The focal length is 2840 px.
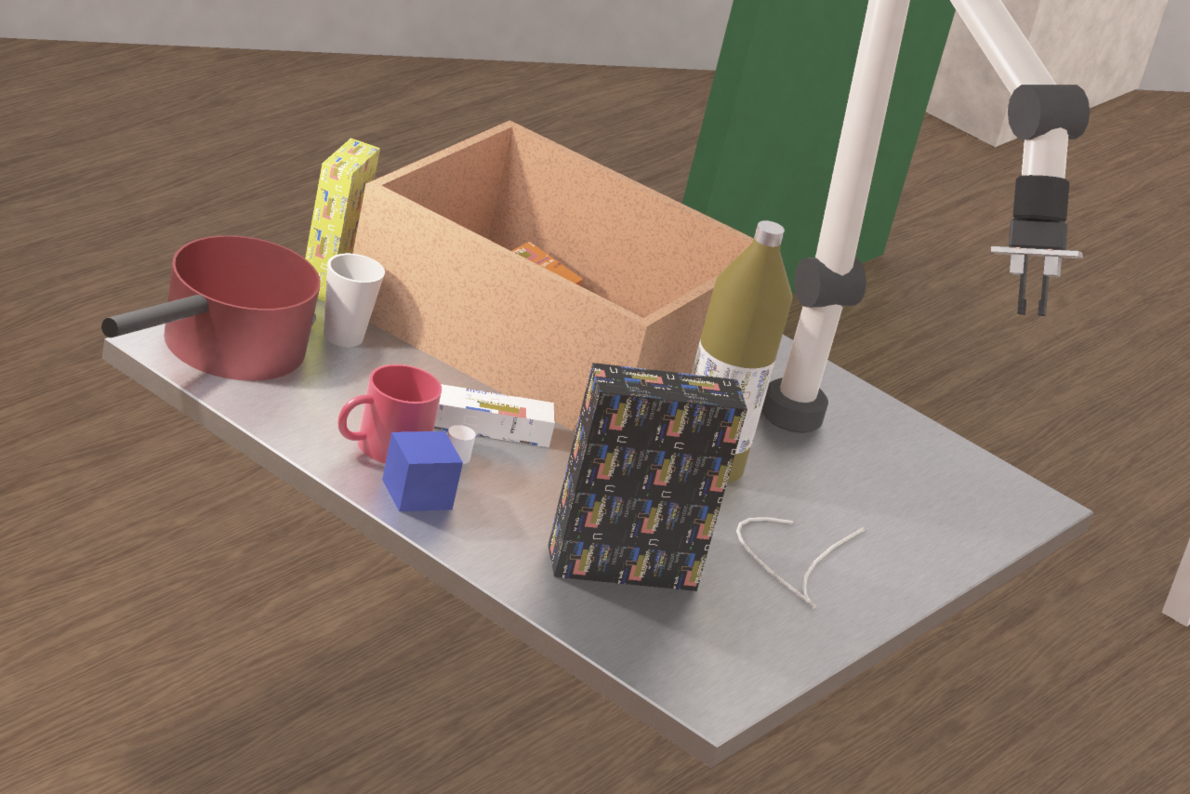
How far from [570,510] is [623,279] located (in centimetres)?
62.2

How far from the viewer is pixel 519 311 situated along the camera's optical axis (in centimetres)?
326.8

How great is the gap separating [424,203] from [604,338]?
0.360m

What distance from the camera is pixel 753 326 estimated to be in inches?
123.82

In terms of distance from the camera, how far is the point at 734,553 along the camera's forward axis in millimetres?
3130

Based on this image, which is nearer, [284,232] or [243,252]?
[243,252]

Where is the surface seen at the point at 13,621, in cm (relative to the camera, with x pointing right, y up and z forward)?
(-79.5, -30.7, 388.1)

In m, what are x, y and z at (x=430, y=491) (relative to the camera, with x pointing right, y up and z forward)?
(-0.177, -0.102, 3.061)

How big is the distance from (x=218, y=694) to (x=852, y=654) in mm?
1147

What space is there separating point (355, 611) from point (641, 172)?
1.684 meters

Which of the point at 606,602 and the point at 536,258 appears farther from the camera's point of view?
the point at 536,258

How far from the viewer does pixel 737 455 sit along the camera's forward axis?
323.9cm

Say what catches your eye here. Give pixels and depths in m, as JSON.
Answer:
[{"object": "cup", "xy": [350, 297], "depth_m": 3.295}]

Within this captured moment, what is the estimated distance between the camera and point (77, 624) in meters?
3.905

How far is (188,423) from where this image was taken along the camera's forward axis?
440.2cm

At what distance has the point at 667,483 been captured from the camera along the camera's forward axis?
297.1 centimetres

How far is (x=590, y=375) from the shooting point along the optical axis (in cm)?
294.9

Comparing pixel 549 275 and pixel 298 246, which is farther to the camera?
pixel 298 246
